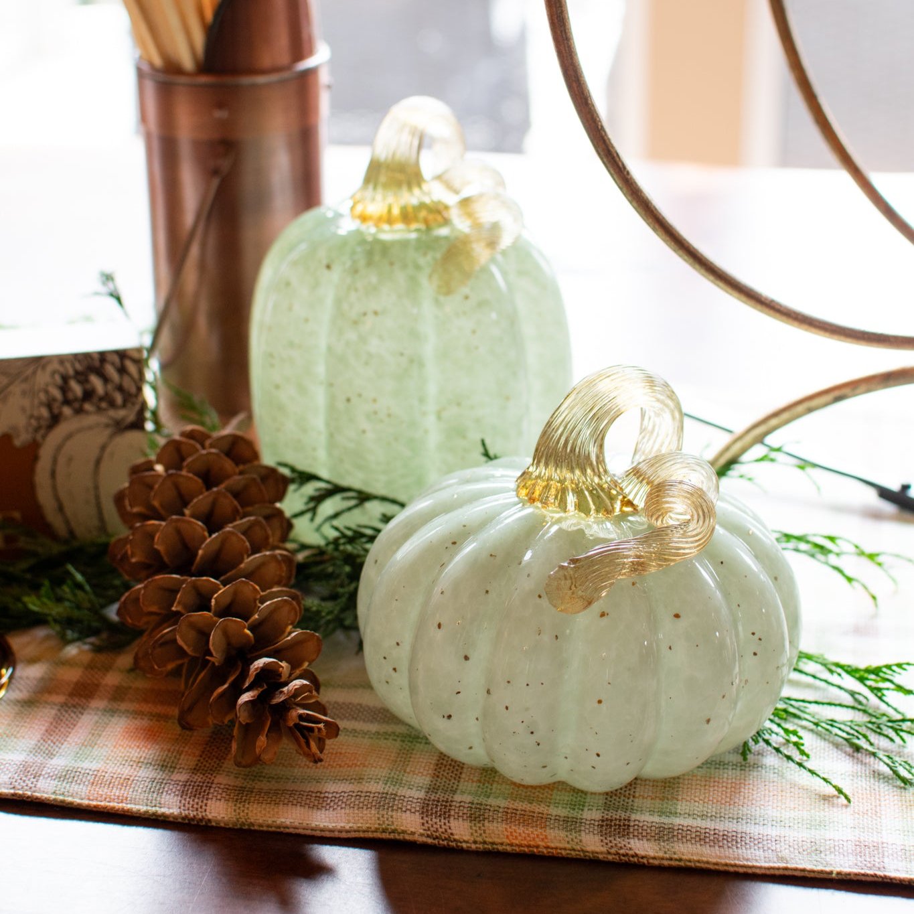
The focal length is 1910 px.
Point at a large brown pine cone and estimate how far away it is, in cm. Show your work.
Pixel: (217, 639)
Edges: (140, 643), (320, 639)
Size in the image = sqrt((320 - 140)^2 + (643 - 639)^2) = 180 px
True size ≈ 5.9 cm
Distance from the camera = focal length * true size / size in the image = 1910 * 5.9 / 180 = 62.6 cm
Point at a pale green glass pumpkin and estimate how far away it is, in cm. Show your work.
Pixel: (621, 596)
Edges: (362, 629), (793, 585)
Size in the image = sqrt((793 - 362)^2 + (629 - 585)^2) = 433 px
True size ≈ 13.7 cm
Distance from the camera = focal length * true size / size in the image = 1910 * 13.7 / 433 = 60.4 cm
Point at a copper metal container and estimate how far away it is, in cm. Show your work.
Pixel: (222, 209)
Edges: (175, 423), (247, 75)
Size in the image = sqrt((247 - 175)^2 + (423 - 75)^2) = 355 px
True size ≈ 15.8 cm
Distance from the camera = focal length * true size / size in the image = 1910 * 15.8 / 355 = 85.0 cm
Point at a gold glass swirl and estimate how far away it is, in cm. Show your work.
Pixel: (630, 492)
Edges: (621, 365), (621, 578)
Size in the image = 578 - 365 = 213 px
True size ≈ 6.8 cm
Distance from the camera = focal length * true size / size in the image = 1910 * 6.8 / 213 = 61.0 cm
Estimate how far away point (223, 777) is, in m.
0.628
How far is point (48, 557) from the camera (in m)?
0.740
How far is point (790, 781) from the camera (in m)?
0.633
